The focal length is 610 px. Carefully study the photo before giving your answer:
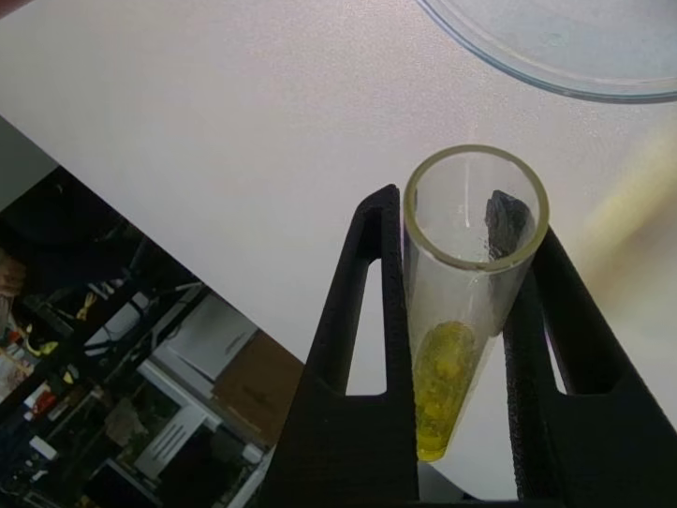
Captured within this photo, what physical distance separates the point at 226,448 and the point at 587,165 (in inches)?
113.89

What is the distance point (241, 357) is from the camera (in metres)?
2.569

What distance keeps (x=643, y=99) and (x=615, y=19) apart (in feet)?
0.081

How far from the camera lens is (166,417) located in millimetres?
2824

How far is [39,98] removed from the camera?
0.413 metres

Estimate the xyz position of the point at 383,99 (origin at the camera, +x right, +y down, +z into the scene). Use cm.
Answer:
(1.6, -5.4, 20.9)

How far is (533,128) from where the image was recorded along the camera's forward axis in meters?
0.176

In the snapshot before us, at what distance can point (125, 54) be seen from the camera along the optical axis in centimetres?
30.1

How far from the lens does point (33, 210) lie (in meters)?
1.719

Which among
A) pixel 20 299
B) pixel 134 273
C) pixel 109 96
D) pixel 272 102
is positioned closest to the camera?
pixel 272 102

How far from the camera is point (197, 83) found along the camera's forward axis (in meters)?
0.278

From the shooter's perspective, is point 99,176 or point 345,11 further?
point 99,176

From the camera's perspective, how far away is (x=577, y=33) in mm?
116

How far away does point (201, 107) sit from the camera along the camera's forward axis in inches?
11.46

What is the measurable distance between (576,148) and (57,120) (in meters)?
0.365

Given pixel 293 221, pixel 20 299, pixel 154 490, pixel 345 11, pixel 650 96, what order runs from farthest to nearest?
pixel 154 490
pixel 20 299
pixel 293 221
pixel 345 11
pixel 650 96

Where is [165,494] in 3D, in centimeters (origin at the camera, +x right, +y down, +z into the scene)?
(-73.6, 103.3, 272.4)

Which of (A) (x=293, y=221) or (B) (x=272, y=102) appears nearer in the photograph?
(B) (x=272, y=102)

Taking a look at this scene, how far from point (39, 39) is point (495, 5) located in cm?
31.1

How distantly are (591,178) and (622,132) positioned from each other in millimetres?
21

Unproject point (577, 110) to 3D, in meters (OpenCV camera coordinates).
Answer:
(0.067, -0.040, 0.162)

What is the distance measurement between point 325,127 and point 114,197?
275 mm

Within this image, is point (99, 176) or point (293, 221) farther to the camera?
point (99, 176)
